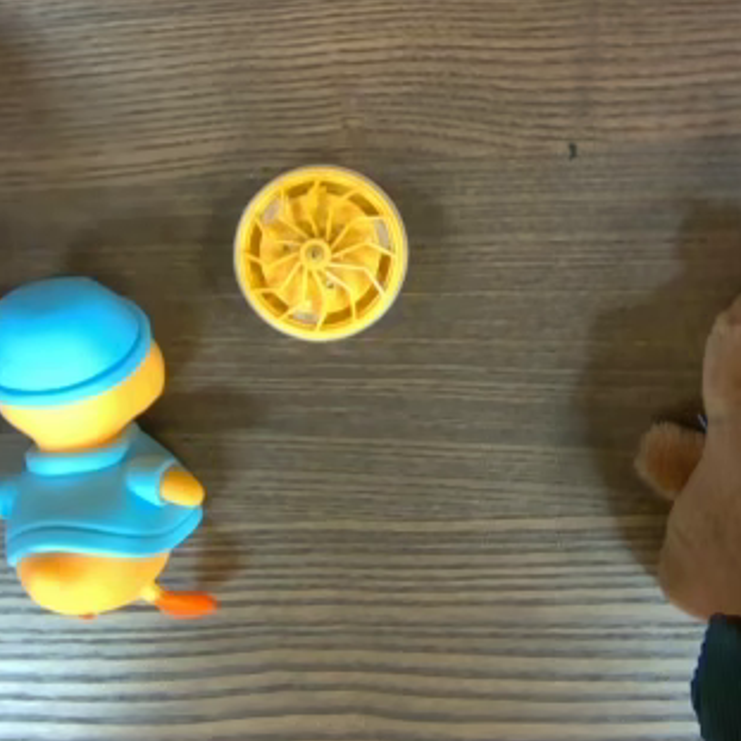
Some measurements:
(1) Is it false that the blue hat sits left of the photo's centre?
Solution: No
(2) After releasing the blue hat, which way in the camera image should the wrist move to get to the yellow disc, left or right?
Solution: Right
